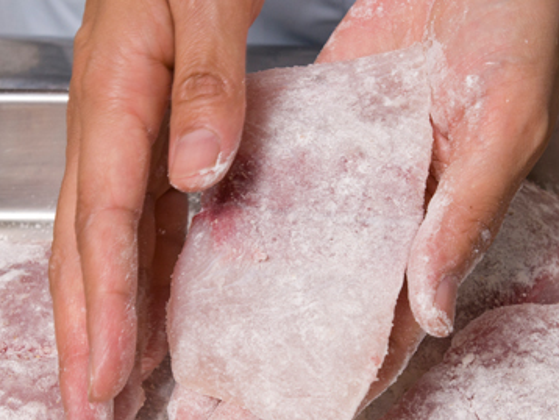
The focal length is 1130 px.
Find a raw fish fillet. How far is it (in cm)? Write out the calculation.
Pixel: (306, 244)
Endpoints: (253, 412), (372, 56)
Span in pixels = √((372 − 253)² + (412 − 56)²) = 375 px
True span ≈ 11.8 cm
Distance from the camera = focal length × true span / span in pixels = 1130 × 11.8 / 375 = 35.6 cm
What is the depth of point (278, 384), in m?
0.345
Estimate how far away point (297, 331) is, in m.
0.343
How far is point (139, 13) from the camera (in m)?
0.391
